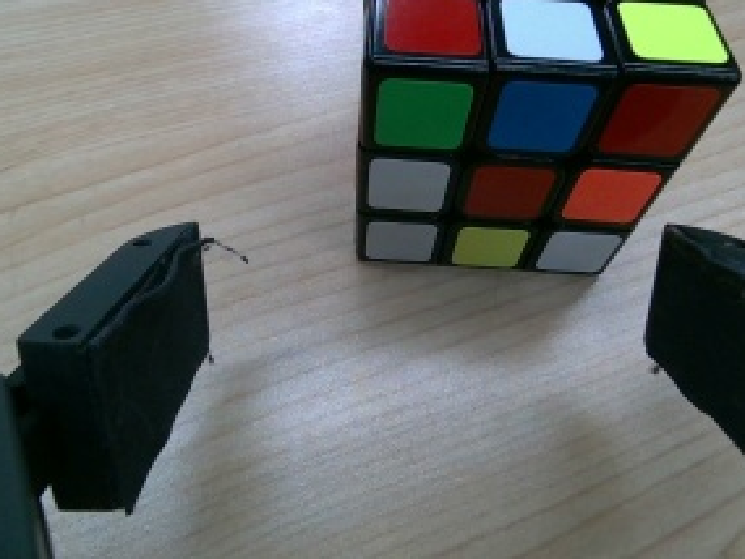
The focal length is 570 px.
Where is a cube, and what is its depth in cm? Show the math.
Pixel: (537, 100)
Edge pixels: (361, 92), (718, 107)
Size in the image = sqrt((718 - 361)^2 + (107 - 92)^2) = 357 px
Real size: about 4.9 cm
Distance = focal length * real size / size in the image = 570 * 4.9 / 357 = 7.8 cm
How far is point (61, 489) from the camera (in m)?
0.07
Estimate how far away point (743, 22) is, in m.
0.18
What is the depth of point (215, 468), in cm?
10.4
